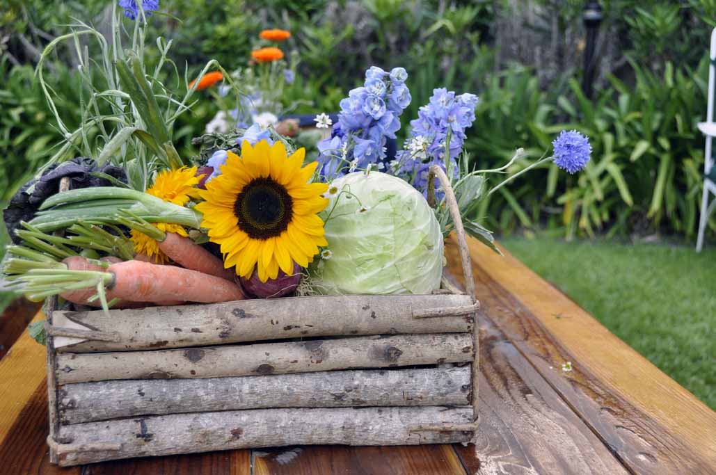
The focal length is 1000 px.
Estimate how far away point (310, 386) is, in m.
1.04
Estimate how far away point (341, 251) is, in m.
1.08
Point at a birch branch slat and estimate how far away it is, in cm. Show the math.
Pixel: (264, 320)
Opposite edges: (54, 323), (470, 311)
Span in pixels = √((470 - 54)² + (323 - 311)²) = 416 px
True span ≈ 42.7 cm
Depth = focal length · true span / span in pixels = 1000 · 42.7 / 416 = 102.6 cm
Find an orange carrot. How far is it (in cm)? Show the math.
Pixel: (169, 283)
Opposite edges: (107, 270), (242, 292)
Span in pixels = √((242 - 107)² + (292 - 270)²) = 137 px
True span ≈ 13.9 cm
Depth = focal length · true span / span in pixels = 1000 · 13.9 / 137 = 101.5 cm
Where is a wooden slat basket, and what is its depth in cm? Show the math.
Pixel: (265, 373)
Opposite edges: (50, 391), (476, 355)
Span in pixels = √((476 - 50)² + (391 - 355)²) = 428 px
True span ≈ 44.3 cm
Depth = focal length · true span / span in pixels = 1000 · 44.3 / 428 = 103.5 cm
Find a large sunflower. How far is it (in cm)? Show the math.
Pixel: (265, 210)
Opposite edges: (259, 142), (271, 277)
Span in pixels = √((271 - 259)² + (277 - 142)²) = 136 px
True span ≈ 13.9 cm
Depth = focal length · true span / span in pixels = 1000 · 13.9 / 136 = 102.2 cm
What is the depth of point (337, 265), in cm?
108.2
